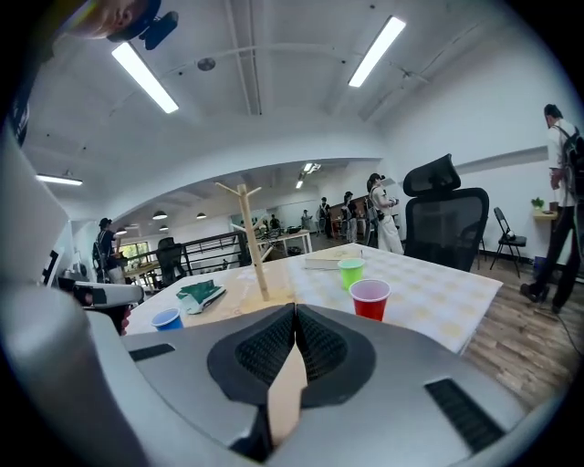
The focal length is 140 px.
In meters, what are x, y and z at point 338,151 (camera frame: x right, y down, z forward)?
(0.972, -1.923, 2.767)

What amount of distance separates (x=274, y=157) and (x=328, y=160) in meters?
1.203

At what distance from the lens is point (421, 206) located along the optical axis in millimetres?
637

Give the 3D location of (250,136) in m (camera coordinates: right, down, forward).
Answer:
(-0.958, -2.156, 2.507)

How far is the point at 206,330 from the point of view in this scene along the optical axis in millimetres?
57

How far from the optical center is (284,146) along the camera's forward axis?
2631 millimetres

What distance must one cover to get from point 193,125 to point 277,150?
6.964ft

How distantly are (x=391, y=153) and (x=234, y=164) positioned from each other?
3692 millimetres

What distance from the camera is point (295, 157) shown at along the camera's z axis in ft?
8.808

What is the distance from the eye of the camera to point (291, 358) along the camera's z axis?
191 mm

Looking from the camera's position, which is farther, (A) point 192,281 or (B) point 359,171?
(B) point 359,171

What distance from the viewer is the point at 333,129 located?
268.9cm

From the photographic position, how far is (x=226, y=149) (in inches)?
97.48

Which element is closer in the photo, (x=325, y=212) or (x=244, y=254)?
(x=244, y=254)

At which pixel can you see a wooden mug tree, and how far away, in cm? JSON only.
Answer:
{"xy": [251, 238], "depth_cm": 35.3}

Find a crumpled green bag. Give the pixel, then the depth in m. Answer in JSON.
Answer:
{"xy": [200, 294], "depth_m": 0.363}

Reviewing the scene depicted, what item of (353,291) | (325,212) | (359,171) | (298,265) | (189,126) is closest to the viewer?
(353,291)

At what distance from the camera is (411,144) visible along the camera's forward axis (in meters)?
2.117

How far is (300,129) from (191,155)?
8.194 ft
